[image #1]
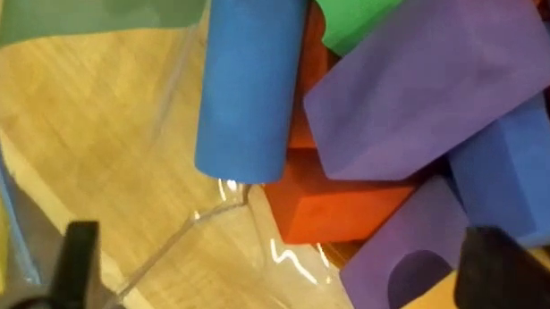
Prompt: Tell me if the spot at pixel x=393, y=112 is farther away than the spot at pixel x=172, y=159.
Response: no

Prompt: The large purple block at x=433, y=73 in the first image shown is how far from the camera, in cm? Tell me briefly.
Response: Looks like 21.6 cm.

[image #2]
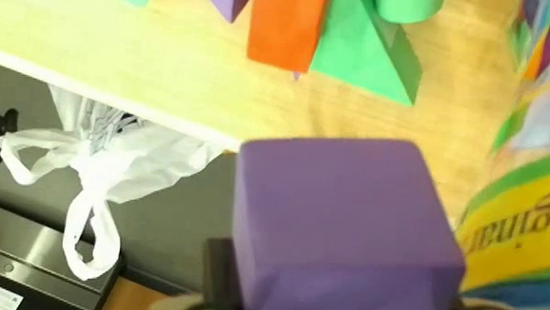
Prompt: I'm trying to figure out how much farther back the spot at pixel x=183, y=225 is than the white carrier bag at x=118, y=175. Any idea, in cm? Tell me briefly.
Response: 167.5 cm.

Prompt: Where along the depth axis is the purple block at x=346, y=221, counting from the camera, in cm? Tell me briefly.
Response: 12.9 cm from the camera.

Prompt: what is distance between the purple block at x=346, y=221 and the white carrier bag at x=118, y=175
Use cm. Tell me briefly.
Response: Roughly 71.9 cm in a straight line.

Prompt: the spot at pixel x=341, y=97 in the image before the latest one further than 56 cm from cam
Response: no

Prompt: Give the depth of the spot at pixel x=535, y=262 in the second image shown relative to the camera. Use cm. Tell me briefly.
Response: The spot at pixel x=535, y=262 in the second image shown sits about 15.9 cm away.

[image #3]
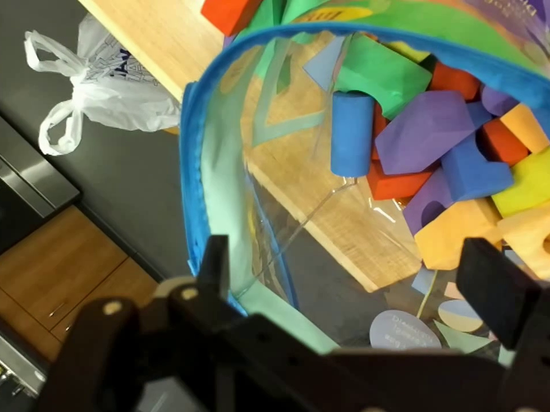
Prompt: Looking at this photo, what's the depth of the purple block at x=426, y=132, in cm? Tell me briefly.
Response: Somewhere near 32.0 cm.

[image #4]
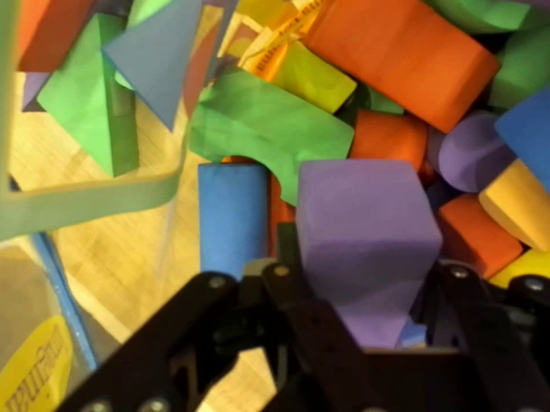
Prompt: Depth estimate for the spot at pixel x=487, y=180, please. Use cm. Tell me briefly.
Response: About 20.1 cm.

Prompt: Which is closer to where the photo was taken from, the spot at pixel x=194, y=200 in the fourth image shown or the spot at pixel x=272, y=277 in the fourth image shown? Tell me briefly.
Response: It looks like the spot at pixel x=272, y=277 in the fourth image shown is nearer.

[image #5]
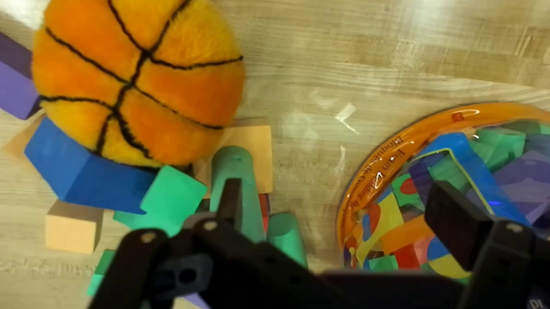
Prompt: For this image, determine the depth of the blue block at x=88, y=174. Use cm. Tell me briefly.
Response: That's 23.1 cm.

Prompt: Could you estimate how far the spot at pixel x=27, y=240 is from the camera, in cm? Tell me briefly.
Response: It's 38.2 cm away.

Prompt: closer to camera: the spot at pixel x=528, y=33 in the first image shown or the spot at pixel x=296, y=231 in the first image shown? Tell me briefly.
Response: Going with the spot at pixel x=528, y=33 in the first image shown.

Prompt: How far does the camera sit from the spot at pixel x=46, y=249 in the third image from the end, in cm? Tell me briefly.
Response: Around 237.6 cm.

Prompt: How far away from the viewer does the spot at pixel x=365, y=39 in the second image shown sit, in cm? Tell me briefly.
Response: About 41.2 cm from the camera.

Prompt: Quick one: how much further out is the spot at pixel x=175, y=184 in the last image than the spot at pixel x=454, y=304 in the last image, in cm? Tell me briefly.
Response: It's 17.2 cm deeper.

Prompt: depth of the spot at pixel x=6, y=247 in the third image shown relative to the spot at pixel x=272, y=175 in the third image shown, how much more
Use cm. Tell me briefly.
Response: The gap is 159.4 cm.

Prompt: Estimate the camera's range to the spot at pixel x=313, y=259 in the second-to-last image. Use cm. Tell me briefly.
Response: Roughly 12.5 cm.

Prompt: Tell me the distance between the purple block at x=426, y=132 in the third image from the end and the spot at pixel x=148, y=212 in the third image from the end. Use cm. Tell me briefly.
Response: Close to 230.0 cm.

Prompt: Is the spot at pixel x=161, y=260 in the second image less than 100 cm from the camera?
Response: no

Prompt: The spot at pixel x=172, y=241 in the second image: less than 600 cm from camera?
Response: yes

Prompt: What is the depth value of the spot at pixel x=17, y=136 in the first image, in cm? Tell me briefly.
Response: I'd say 39.3 cm.

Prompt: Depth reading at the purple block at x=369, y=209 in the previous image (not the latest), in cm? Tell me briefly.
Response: 12.9 cm, roughly.

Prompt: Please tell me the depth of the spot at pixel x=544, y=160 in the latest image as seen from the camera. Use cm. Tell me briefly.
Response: Maybe 26.5 cm.

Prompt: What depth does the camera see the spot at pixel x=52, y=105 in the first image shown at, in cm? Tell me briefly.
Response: Its depth is about 38.2 cm.

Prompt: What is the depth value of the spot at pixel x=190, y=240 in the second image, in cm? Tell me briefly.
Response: It's about 254.5 cm away.

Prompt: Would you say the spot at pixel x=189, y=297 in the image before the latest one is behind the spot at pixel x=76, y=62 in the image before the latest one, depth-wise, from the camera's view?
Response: no

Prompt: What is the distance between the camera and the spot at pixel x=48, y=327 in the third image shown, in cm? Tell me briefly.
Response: 221.1 cm.

